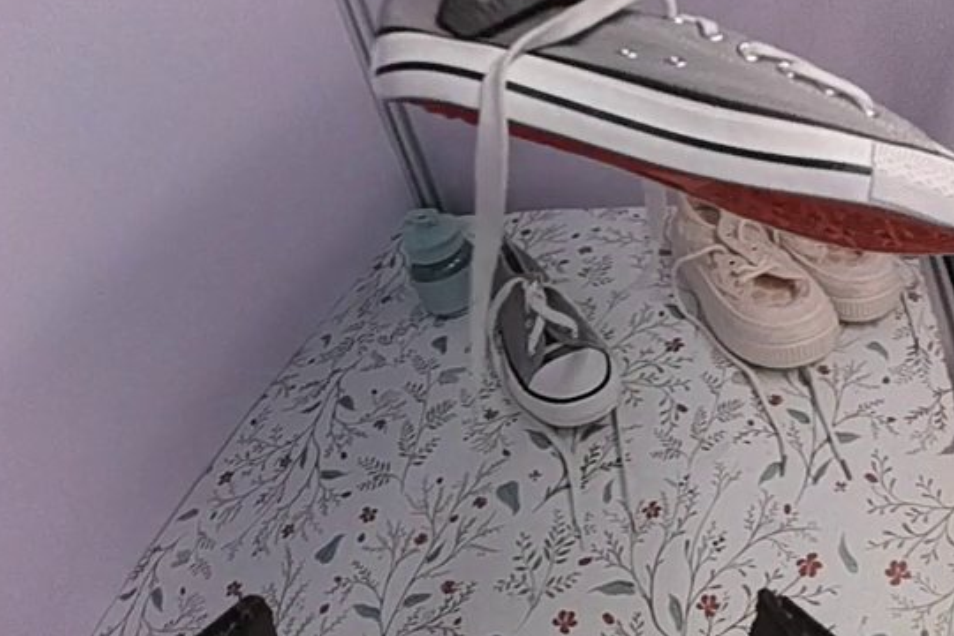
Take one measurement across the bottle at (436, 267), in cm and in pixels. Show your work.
Actual size ~ 11.6 cm
Opposite edges: (436, 211), (436, 315)
Size in the image = 315 - 211 = 104 px
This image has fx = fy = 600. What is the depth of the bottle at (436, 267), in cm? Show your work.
Distance = focal length * actual size / size in the image = 600 * 11.6 / 104 = 66.9 cm
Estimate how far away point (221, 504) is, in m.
0.541
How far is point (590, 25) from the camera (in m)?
0.198
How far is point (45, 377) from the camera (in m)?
0.423
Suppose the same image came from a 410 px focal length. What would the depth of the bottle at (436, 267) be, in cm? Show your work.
Distance = focal length * actual size / size in the image = 410 * 11.6 / 104 = 45.7 cm
